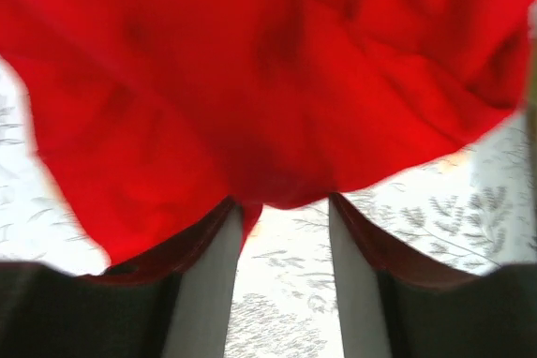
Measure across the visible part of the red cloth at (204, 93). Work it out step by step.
Physical span ≈ 22.4 cm
Opposite edges: (29, 93), (521, 93)
Span in the image = 521 - 29 = 492 px
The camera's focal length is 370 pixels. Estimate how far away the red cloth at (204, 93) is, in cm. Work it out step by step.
Depth = focal length · physical span / span in the image = 370 · 22.4 / 492 = 16.8 cm
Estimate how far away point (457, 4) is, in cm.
16.2
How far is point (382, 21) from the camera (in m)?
0.168
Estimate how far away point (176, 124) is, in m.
0.169
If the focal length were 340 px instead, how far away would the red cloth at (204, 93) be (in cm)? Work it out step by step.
Depth = focal length · physical span / span in the image = 340 · 22.4 / 492 = 15.5 cm
